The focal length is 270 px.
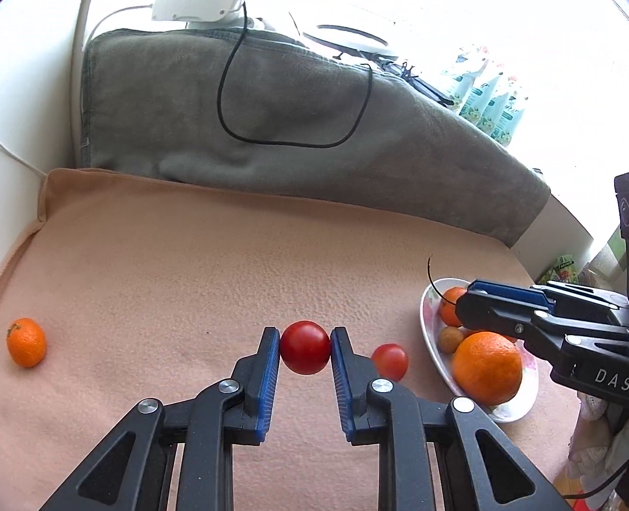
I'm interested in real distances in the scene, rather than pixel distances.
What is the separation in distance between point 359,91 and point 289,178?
0.13m

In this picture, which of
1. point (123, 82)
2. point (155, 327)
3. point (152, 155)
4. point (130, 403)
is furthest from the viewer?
point (152, 155)

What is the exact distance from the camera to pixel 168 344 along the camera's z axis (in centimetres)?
16.6

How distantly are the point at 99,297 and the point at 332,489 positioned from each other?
0.23 meters

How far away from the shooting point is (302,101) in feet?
0.83

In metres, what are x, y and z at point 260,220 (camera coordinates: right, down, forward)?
(-0.060, -0.039, 0.298)

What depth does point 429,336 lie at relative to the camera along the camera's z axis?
212mm

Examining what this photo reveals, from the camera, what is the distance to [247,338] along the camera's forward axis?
0.19 m

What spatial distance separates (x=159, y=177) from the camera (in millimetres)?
281

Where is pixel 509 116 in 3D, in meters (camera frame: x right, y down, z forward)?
(0.485, -0.349, 0.471)

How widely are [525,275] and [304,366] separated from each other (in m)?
0.57

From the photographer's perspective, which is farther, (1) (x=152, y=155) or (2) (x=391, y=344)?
(1) (x=152, y=155)

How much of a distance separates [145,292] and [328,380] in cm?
16.3

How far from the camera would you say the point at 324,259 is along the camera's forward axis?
11.21 inches

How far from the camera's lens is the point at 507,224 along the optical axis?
0.46 meters

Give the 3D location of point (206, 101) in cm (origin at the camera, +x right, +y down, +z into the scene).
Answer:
(-11.3, -16.6, 23.6)

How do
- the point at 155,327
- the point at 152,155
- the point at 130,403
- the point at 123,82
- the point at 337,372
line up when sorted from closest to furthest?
the point at 337,372 → the point at 130,403 → the point at 155,327 → the point at 123,82 → the point at 152,155

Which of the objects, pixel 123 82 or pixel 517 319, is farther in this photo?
pixel 123 82

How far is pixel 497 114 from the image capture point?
0.47 m

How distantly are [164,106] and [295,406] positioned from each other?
31.8cm

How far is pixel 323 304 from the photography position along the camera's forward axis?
9.47 inches

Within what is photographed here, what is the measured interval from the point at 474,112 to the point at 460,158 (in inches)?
10.67
